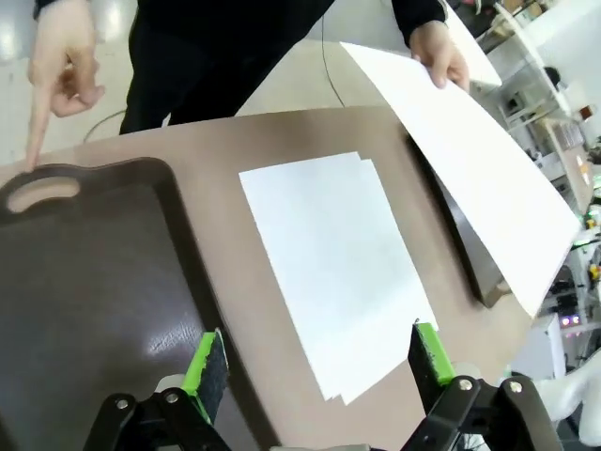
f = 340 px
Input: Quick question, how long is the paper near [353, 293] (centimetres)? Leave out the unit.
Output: 32.2
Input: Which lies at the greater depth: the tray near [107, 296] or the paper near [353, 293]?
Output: paper
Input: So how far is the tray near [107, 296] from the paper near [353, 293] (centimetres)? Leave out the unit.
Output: 30.4
